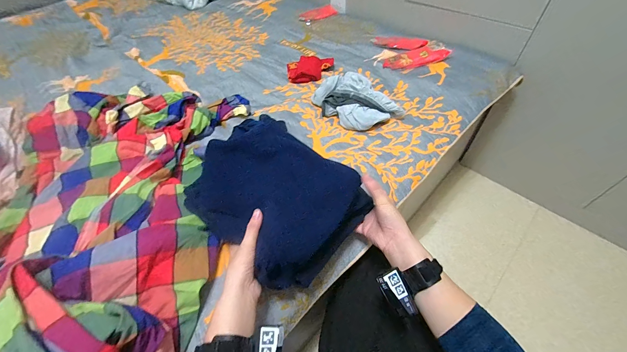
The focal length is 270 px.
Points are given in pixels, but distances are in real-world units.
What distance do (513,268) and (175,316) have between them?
3.537ft

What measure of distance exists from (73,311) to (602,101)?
1328 mm

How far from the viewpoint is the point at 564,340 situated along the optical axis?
2.666 ft

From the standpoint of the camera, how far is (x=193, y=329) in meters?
0.441

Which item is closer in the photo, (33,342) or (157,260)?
(33,342)

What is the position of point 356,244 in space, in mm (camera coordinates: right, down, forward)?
(89, 142, 552)

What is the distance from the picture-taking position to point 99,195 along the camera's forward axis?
0.524 meters

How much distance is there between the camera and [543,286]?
0.915 meters

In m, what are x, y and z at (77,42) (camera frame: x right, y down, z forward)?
(-0.954, -0.540, 1.081)

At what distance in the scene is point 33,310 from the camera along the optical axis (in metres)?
0.298

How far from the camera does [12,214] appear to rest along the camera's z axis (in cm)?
51.8

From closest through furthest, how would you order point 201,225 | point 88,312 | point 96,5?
point 88,312 → point 201,225 → point 96,5

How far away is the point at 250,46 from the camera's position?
1.038 meters

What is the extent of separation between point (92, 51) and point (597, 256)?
80.25 inches

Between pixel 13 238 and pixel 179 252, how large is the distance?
0.319 meters

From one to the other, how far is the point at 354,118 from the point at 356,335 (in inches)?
19.80

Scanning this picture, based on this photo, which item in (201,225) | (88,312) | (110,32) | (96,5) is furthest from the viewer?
(96,5)

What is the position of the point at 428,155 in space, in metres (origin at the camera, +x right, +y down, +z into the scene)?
(0.283, -0.051, 0.657)

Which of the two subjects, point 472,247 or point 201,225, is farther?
point 472,247

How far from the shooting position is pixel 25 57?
102.4cm

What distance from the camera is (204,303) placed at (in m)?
0.451

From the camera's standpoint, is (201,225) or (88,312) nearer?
(88,312)

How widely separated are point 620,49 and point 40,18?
6.916ft
